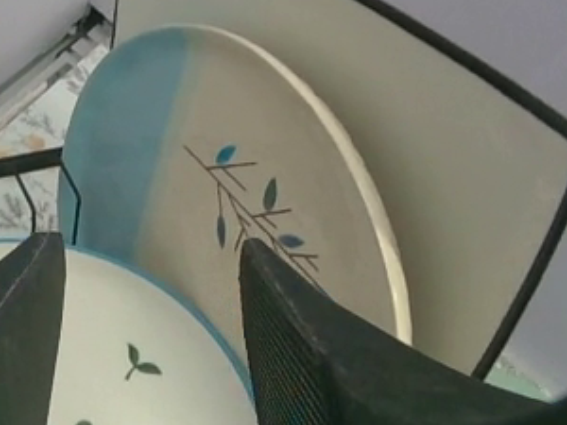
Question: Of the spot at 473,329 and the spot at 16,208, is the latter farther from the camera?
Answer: yes

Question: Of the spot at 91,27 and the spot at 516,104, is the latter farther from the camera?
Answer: no

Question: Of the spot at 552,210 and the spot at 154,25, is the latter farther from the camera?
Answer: yes

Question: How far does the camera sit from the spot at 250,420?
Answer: approx. 287 mm

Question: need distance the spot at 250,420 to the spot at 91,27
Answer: approx. 590 mm

